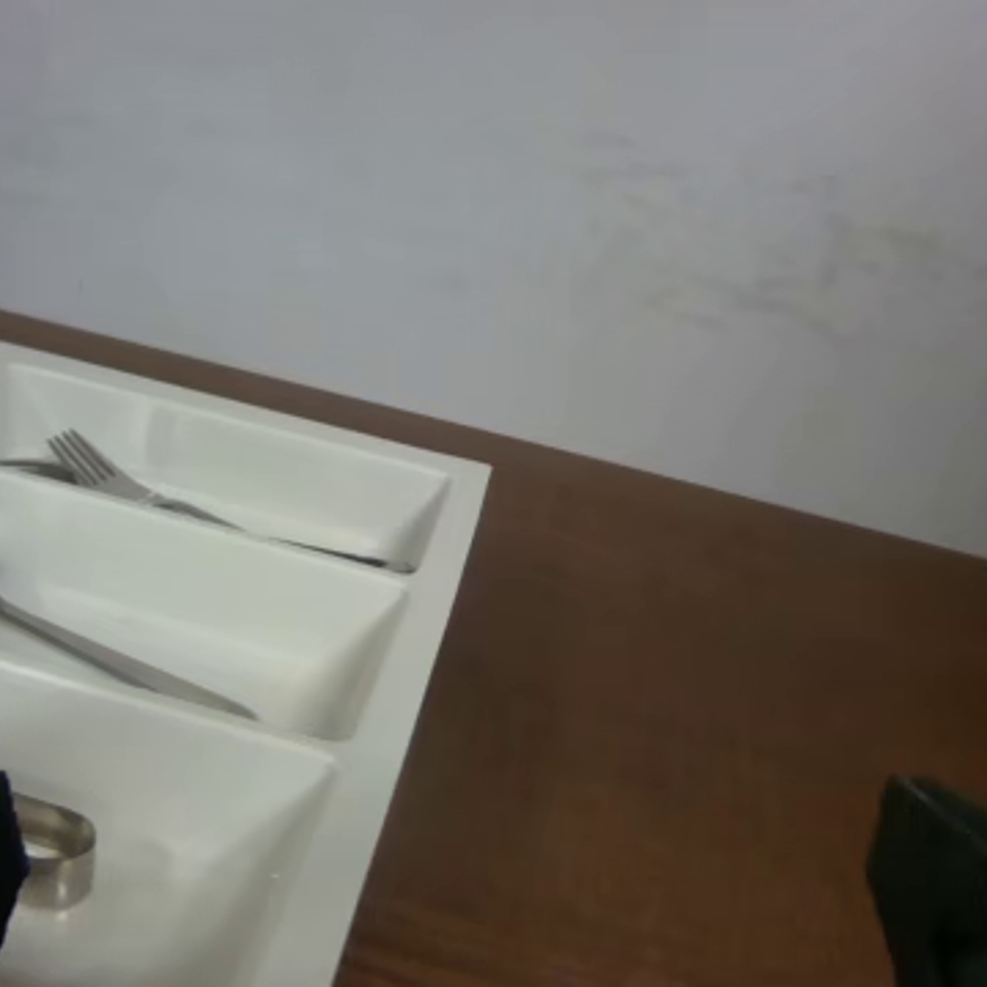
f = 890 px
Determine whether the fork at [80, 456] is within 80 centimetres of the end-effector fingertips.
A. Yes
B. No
A
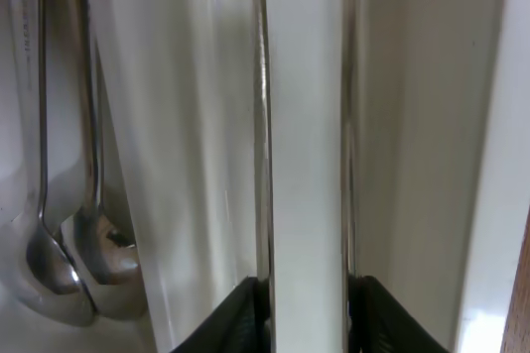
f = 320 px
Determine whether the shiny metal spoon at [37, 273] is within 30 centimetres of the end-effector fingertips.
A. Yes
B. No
A
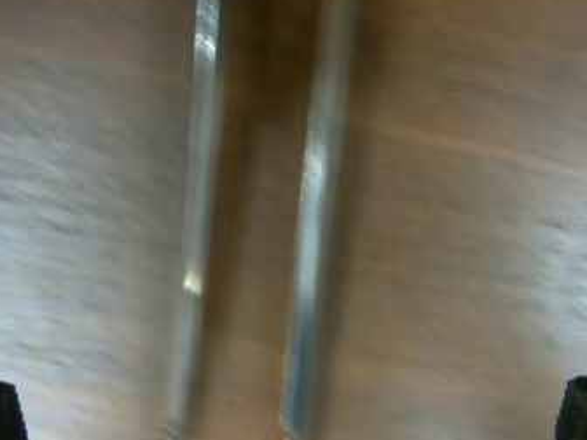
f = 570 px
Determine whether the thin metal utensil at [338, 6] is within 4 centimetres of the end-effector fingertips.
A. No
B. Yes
A
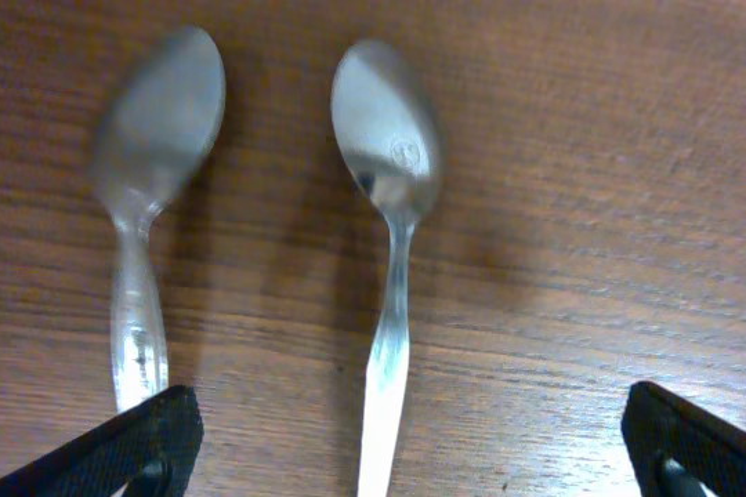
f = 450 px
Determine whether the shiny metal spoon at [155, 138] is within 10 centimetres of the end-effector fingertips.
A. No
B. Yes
B
